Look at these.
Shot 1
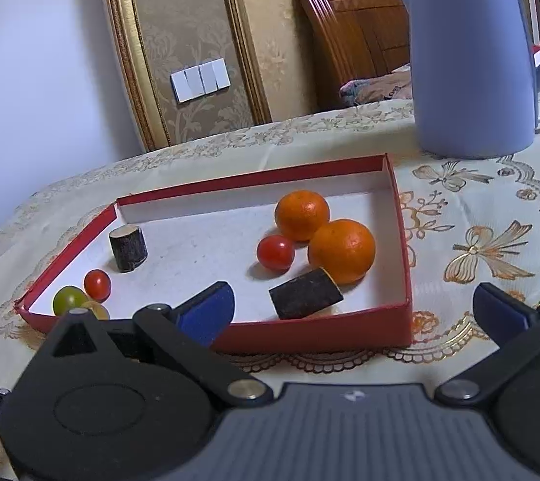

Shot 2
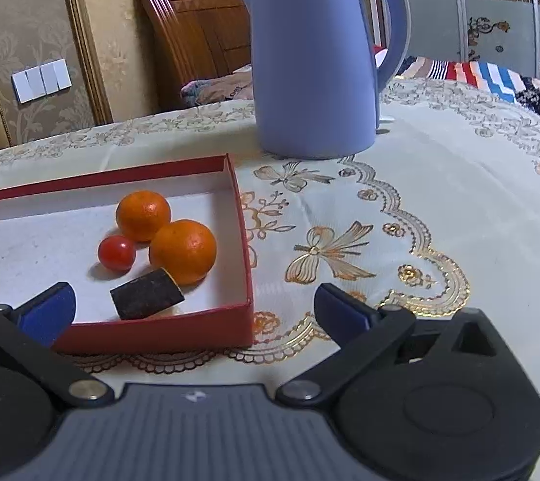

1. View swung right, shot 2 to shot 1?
No.
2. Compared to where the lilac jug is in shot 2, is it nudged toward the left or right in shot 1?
Right.
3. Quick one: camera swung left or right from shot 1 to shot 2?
Right.
